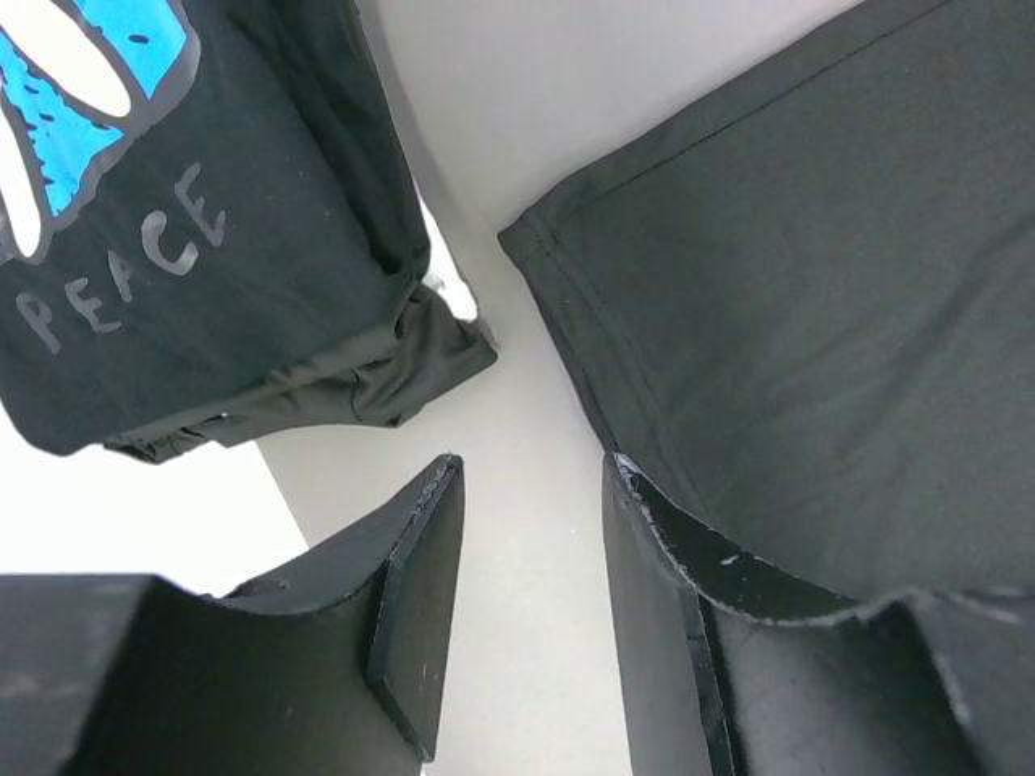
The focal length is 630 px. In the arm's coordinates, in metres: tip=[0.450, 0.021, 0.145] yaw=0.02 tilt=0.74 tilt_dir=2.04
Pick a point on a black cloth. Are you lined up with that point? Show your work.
Black cloth: pixel (785, 286)
Where the gripper would land if lowered straight down: (642, 375)
Gap right in the picture ~ 0.052 m
Gap up in the picture ~ 0.037 m
Picture right, in the arm's axes = (cos(yaw), sin(yaw)) = (cos(0.02), sin(0.02)) = (1.000, 0.020)
Picture up, in the arm's axes = (-sin(yaw), cos(yaw)) = (-0.020, 1.000)
Move = gap right * picture right + gap up * picture up = 0.052 * (1.000, 0.020) + 0.037 * (-0.020, 1.000) = (0.051, 0.038) m
Target = tip + move = (0.450, 0.021) + (0.051, 0.038) = (0.501, 0.059) m
Length of the move = sqrt(0.051**2 + 0.038**2) = 0.064 m
Lined up (within 0.02 m)? 0.064 >= 0.02, so no
